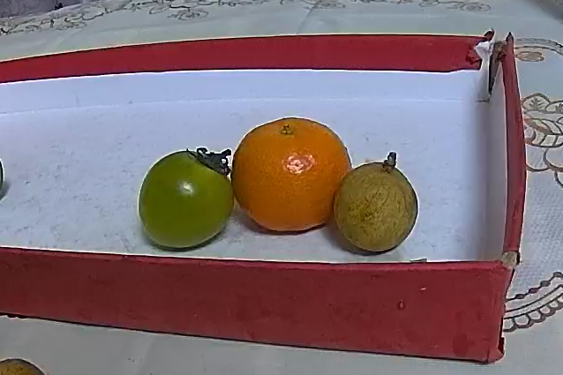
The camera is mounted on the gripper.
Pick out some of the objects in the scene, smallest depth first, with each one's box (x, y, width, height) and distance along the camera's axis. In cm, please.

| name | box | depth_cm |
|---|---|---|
| brown round fruit | [333, 153, 85, 100] | 20.7 |
| green tomato | [139, 149, 95, 101] | 21.2 |
| orange fruit | [231, 117, 120, 115] | 21.5 |

